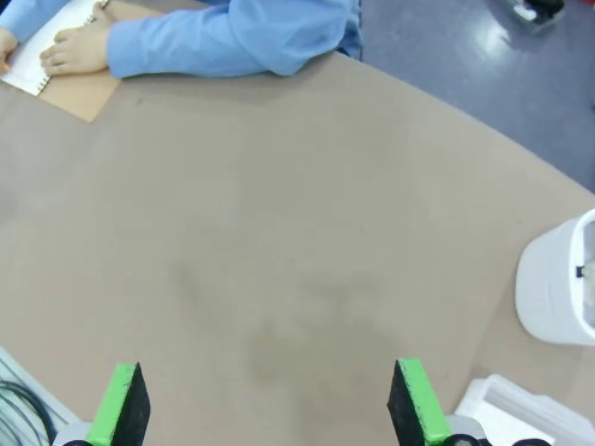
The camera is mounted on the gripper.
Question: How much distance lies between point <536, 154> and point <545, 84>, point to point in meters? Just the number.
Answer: 0.33

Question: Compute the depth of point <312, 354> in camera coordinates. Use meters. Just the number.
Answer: 0.48

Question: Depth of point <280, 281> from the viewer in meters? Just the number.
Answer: 0.50

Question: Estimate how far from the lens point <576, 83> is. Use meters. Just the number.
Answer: 1.50

